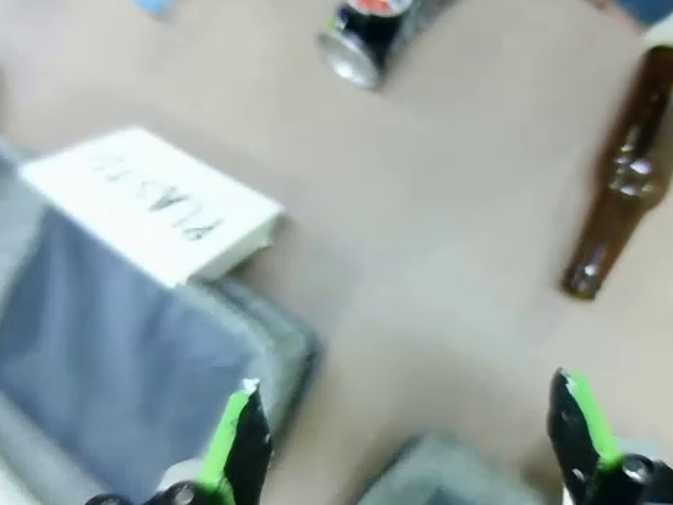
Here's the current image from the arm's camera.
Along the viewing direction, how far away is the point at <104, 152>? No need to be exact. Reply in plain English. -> Maybe 310 mm.
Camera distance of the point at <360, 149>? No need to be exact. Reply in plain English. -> It's roughly 357 mm from the lens.
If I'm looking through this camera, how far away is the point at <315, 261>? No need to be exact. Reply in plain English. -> About 350 mm.
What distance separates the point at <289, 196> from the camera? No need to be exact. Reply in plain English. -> I'd say 358 mm.
